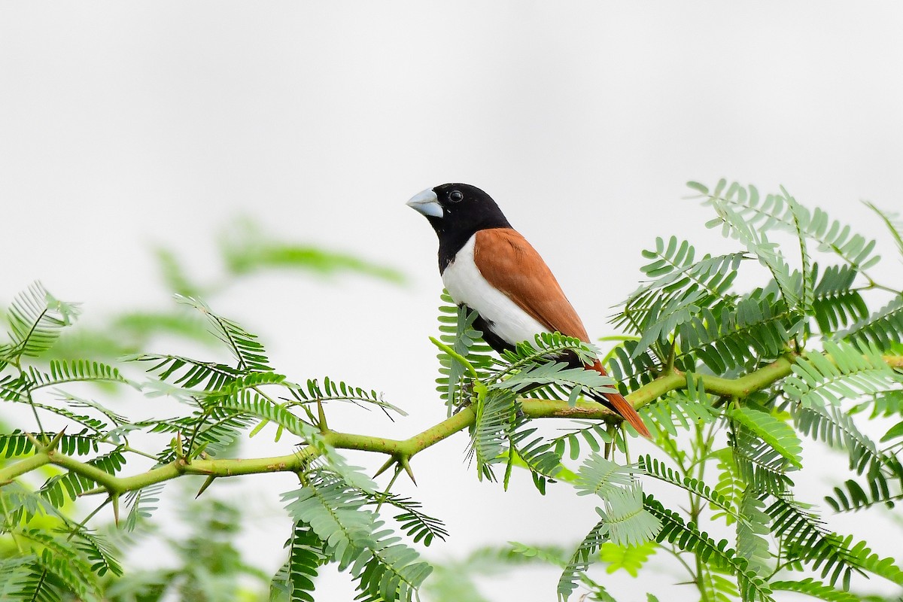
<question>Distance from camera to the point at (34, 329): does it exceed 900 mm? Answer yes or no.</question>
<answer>No</answer>
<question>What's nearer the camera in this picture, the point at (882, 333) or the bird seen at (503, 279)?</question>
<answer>The point at (882, 333) is closer.</answer>
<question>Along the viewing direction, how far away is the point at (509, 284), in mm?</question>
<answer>Its depth is about 515 mm.</answer>
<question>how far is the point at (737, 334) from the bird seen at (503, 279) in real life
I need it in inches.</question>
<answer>Close to 5 in.</answer>
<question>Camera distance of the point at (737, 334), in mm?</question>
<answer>Somewhere near 420 mm.</answer>
